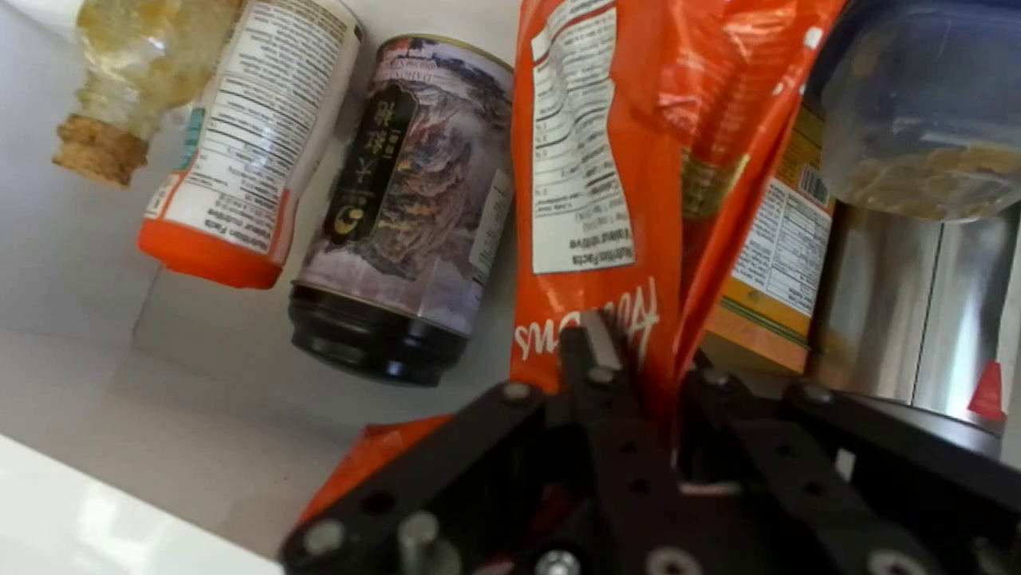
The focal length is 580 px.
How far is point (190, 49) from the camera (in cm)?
23.0
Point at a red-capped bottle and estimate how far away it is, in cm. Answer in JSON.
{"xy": [239, 136], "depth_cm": 24.4}
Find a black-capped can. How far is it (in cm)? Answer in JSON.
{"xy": [402, 216], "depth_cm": 26.4}
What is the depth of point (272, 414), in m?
0.32
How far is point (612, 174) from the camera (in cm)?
15.6
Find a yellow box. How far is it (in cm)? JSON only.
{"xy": [770, 264], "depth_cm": 22.9}
